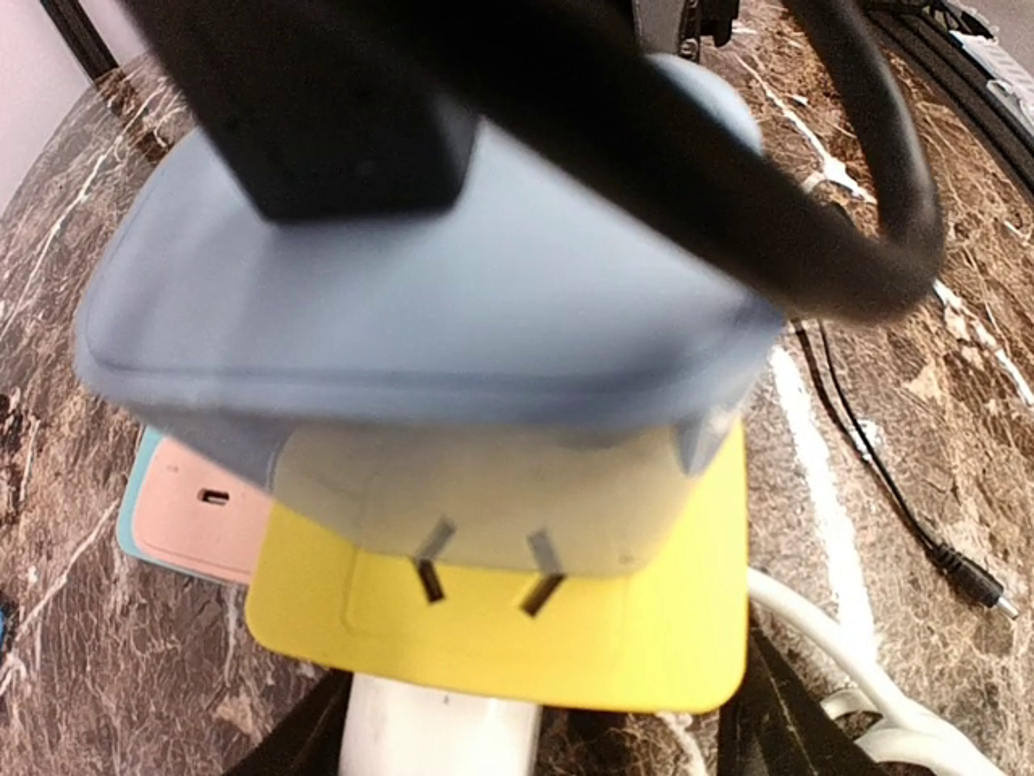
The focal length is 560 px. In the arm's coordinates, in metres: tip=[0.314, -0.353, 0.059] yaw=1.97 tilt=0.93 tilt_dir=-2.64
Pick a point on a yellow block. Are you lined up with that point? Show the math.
Yellow block: at (651, 639)
Where the gripper would land if it went straight down: (516, 683)
Gap right in the picture ≈ 0.022 m
Gap up in the picture ≈ 0.005 m
Picture right, in the arm's axes = (cos(yaw), sin(yaw)) = (cos(1.97), sin(1.97)) = (-0.389, 0.921)
Picture up, in the arm's axes = (-sin(yaw), cos(yaw)) = (-0.921, -0.389)
Move = gap right · picture right + gap up · picture up = 0.022 · (-0.389, 0.921) + 0.005 · (-0.921, -0.389) = (-0.013, 0.018) m
Goal = tip + move = (0.314, -0.353) + (-0.013, 0.018) = (0.301, -0.335) m
Distance to move = √((-0.013)² + 0.018²) = 0.022 m
Lined up (within 0.02 m)? 0.022 ≥ 0.02, so no
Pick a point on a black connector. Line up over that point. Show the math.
Black connector: at (949, 561)
Where the gripper would land if it went straight down: (516, 683)
Gap right in the picture ≈ 0.125 m
Gap up in the picture ≈ 0.015 m
Picture right, in the arm's axes = (cos(yaw), sin(yaw)) = (cos(1.97), sin(1.97)) = (-0.389, 0.921)
Picture up, in the arm's axes = (-sin(yaw), cos(yaw)) = (-0.921, -0.389)
Move = gap right · picture right + gap up · picture up = 0.125 · (-0.389, 0.921) + 0.015 · (-0.921, -0.389) = (-0.062, 0.109) m
Goal = tip + move = (0.314, -0.353) + (-0.062, 0.109) = (0.252, -0.244) m
Distance to move = √((-0.062)² + 0.109²) = 0.125 m
Already lined up (within 0.02 m)? 0.125 ≥ 0.02, so no
